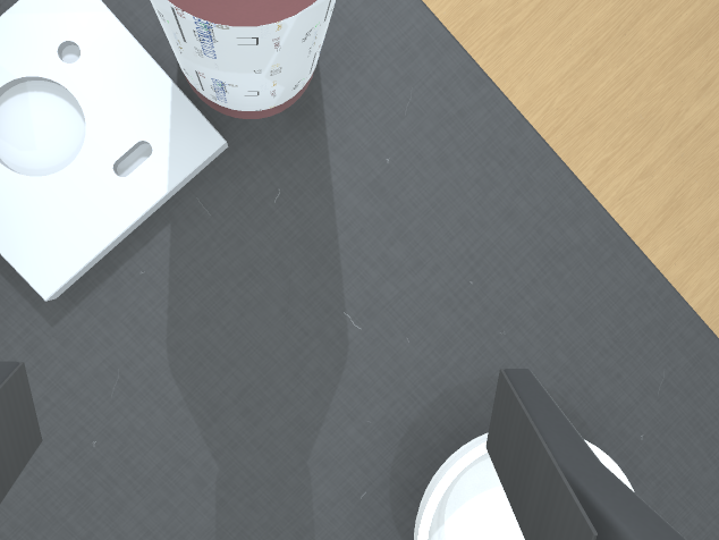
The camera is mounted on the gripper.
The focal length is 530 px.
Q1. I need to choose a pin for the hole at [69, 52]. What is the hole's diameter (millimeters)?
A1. 10 mm.

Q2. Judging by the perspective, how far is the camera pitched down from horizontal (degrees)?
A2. 79 deg.

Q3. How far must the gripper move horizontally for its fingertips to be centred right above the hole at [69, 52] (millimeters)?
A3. 144 mm.

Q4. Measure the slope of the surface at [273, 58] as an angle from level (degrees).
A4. 90 deg.

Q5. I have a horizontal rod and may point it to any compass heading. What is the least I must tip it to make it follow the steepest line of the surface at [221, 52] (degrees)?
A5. 90 deg.

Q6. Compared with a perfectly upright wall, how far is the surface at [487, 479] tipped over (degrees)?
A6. 90 deg.

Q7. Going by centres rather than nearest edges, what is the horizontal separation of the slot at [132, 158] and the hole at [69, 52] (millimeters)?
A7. 52 mm.

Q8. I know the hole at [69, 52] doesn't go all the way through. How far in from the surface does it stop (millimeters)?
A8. 5 mm.

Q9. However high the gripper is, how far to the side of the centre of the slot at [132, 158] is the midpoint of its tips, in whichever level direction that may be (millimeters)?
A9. 92 mm.

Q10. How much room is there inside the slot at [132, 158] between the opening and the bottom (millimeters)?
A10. 6 mm.

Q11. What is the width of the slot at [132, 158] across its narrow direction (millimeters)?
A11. 8 mm.

